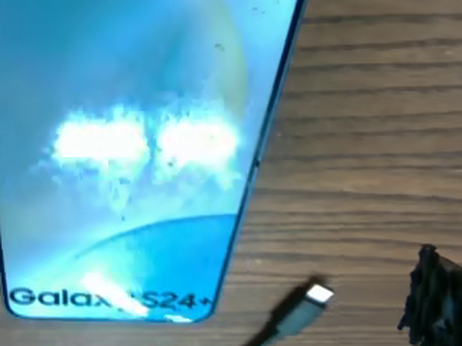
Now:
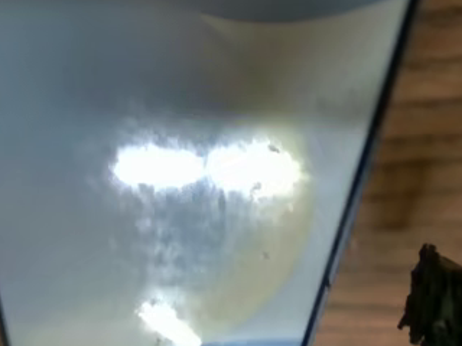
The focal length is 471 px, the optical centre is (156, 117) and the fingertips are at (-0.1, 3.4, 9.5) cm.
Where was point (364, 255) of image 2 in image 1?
[284, 147]
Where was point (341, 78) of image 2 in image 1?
out of view
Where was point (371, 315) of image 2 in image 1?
[291, 199]
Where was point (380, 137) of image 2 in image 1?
[295, 44]
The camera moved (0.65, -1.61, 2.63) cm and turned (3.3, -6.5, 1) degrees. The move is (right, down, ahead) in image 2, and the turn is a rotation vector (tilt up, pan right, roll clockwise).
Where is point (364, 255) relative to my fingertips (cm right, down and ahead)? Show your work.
Match in image 1: (284, 147)
Lens distortion: small
With the camera's turn undone = (284, 147) rotated by (-3.3, 6.5, -1) degrees = (345, 173)
Shift in y = 173 - 255 = -82 px
Pixels from centre = 173 - 117 = 56 px
Depth = (focal length * move down - pixels from centre * move ahead) / shift = (471 * (-1.61) - 56 * 2.63) / (-82) = (-758.31 - 147.28) / (-82) = -905.59 / (-82) = 11.0 cm
Right of the camera = (x - centre x) * depth / focal length = (364 - 156) * 11.0 / 471 = 4.9 cm
Down from the camera = (y - centre y) * depth / focal length = (255 - 117) * 11.0 / 471 = 3.2 cm
Offset = (right, down, depth) - fingertips = (4.9, 3.2, 11.0) - (-0.1, 3.4, 9.5) = (5.0, -0.2, 1.5) cm
Between the fingers? no
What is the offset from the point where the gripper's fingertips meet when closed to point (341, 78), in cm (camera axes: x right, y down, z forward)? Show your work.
Match in image 1: out of view, so can't triangulate
Depth by eye: about 7.6 cm
Right of the camera = (x - centre x) * depth / focal length = (341 - 156) * 7.6 / 471 = 3.0 cm
Down from the camera = (y - centre y) * depth / focal length = (78 - 117) * 7.6 / 471 = -0.6 cm
Offset = (right, down, depth) - fingertips = (3.0, -0.6, 7.6) - (-0.1, 3.4, 9.5) = (3.1, -4.0, -1.9) cm
Between the fingers? no
